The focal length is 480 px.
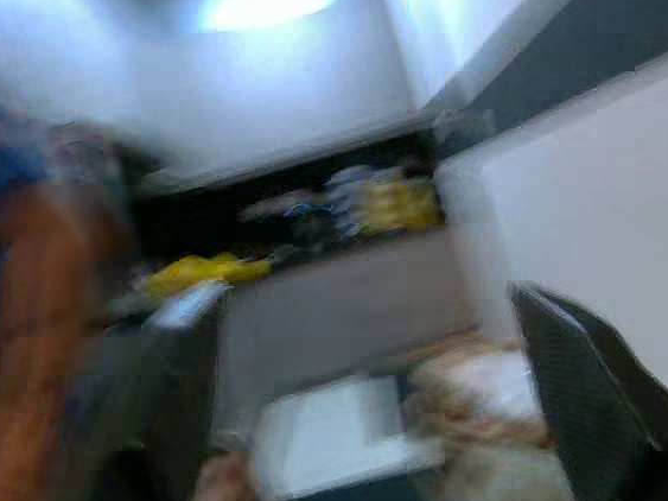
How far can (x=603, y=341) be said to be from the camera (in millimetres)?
82

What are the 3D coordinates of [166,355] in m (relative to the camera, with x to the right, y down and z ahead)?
(-0.029, 0.018, 0.083)

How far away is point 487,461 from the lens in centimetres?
90.1

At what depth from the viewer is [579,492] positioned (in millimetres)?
87

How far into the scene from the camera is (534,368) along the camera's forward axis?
0.107 meters

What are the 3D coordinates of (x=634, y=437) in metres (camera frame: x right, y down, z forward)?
(0.043, 0.027, 0.069)

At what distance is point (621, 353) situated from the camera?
0.263ft

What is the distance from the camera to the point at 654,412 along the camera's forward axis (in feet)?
0.230

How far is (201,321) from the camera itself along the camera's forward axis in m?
0.088

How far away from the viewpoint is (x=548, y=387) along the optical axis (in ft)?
0.328

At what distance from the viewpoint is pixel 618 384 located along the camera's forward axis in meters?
0.074
